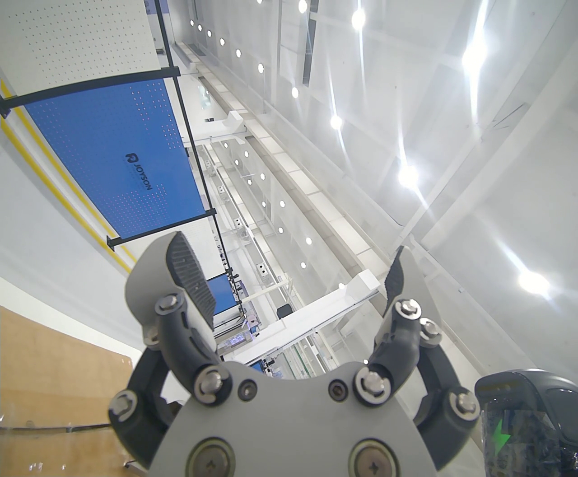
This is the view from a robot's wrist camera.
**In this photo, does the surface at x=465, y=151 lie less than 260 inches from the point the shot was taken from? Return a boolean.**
True

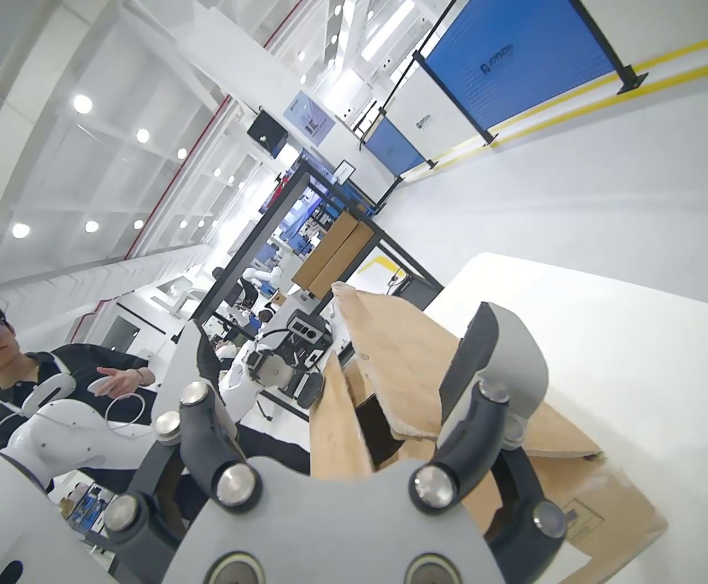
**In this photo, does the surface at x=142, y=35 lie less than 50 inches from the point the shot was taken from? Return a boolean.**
False

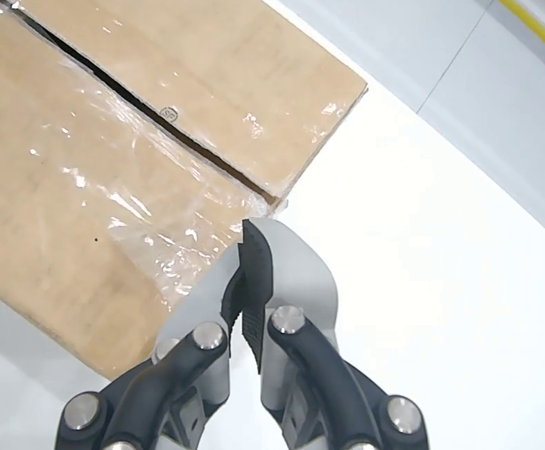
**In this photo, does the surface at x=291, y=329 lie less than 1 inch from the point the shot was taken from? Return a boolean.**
False

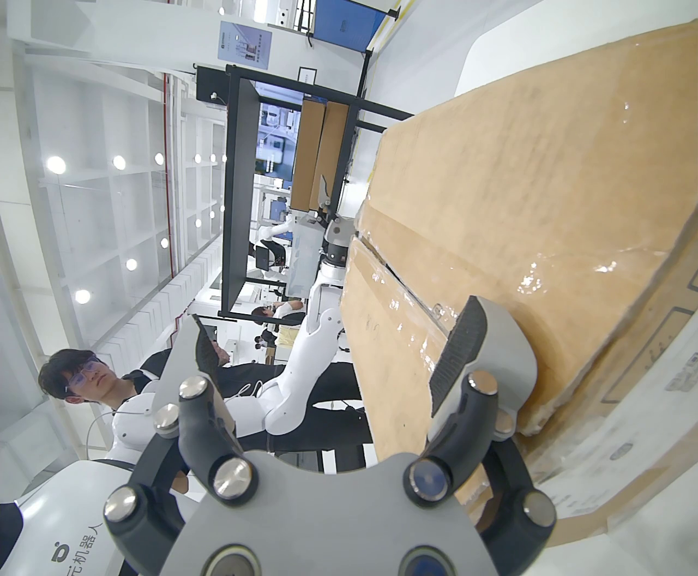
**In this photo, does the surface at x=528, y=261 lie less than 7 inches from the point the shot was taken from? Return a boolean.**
True

